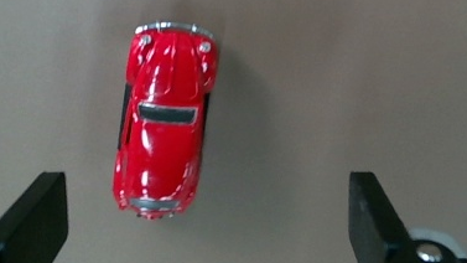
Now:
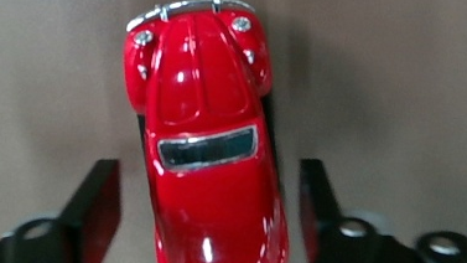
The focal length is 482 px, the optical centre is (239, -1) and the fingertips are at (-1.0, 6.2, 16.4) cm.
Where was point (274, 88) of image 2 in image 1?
[214, 90]
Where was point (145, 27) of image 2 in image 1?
[148, 33]
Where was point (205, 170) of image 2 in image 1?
[161, 126]
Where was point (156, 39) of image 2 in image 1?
[153, 42]
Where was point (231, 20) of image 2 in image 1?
[199, 43]
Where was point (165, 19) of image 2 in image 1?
[160, 32]
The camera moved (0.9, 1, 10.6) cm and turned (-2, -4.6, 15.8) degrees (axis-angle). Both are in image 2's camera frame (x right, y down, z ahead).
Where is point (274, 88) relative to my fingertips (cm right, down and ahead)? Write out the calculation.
Match in image 1: (214, 90)
Lens distortion: small
With the camera's turn undone = (214, 90) rotated by (2, 4.6, -15.8) degrees = (276, 71)
Shift in y = 71 - 88 = -17 px
Pixels from centre = 71 - (-1) = 72 px
Depth = (focal length × move down - pixels from centre × move ahead) / shift = (482 × 1 - 72 × 10.6) / (-17) = (482 - 763.2) / (-17) = -281.2 / (-17) = 16.5 cm
Right of the camera = (x - centre x) × depth / focal length = (274 - 239) × 16.5 / 482 = 1.2 cm
Down from the camera = (y - centre y) × depth / focal length = (88 - (-1)) × 16.5 / 482 = 3.0 cm
From the fingertips = (right, down, depth) - fingertips = (1.2, 3.0, 16.5) - (-1.0, 6.2, 16.4) = (2.2, -3.2, 0.1) cm
Would closing now pinch that exact spot? no
